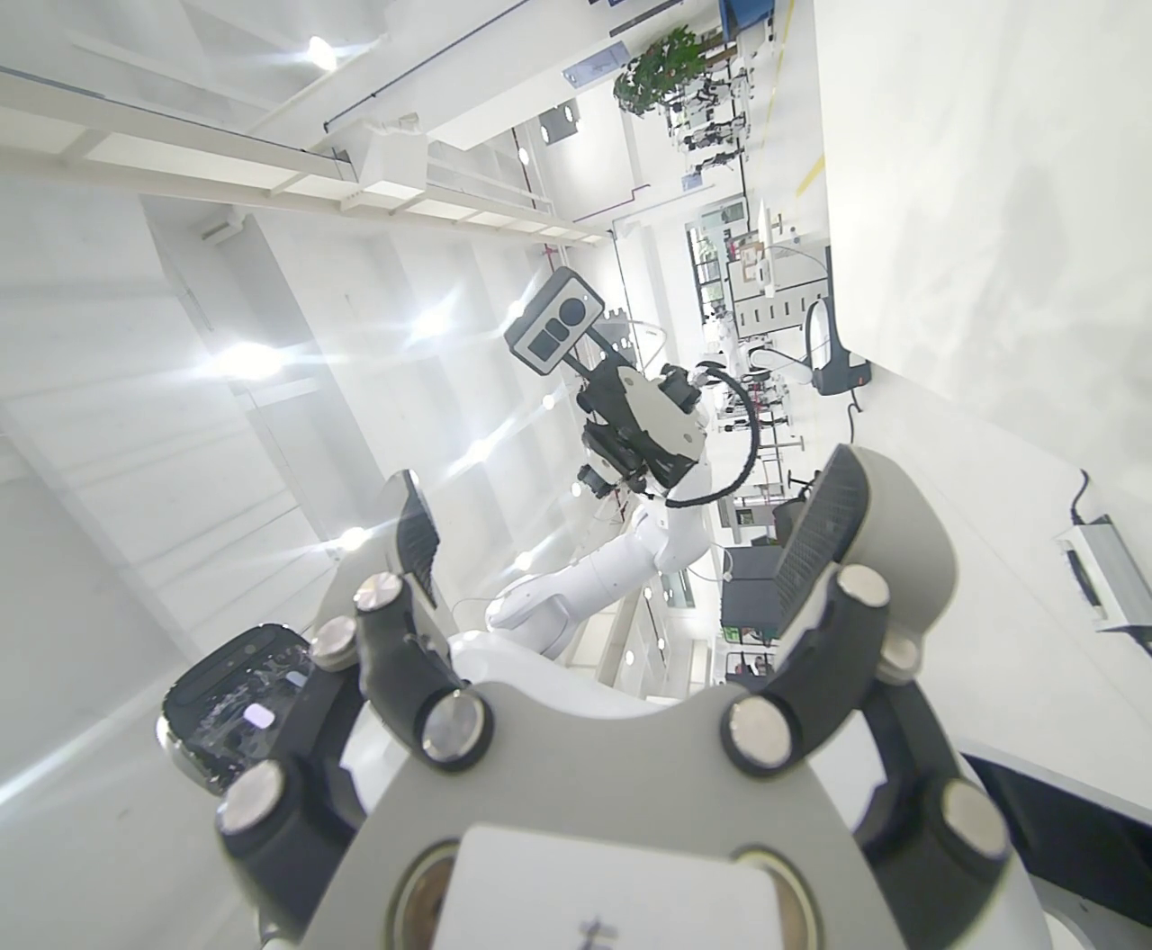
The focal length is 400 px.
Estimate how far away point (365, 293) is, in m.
5.170
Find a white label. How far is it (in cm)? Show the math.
Pixel: (522, 889)
Opposite edges: (449, 887), (773, 887)
Size in the image = 773 - 449 = 324 px
Actual size ~ 3.6 cm
Depth = focal length * actual size / size in the image = 400 * 3.6 / 324 = 4.4 cm
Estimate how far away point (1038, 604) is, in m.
1.362
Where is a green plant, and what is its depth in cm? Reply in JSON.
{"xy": [678, 58], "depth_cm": 428.3}
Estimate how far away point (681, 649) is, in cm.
662.3
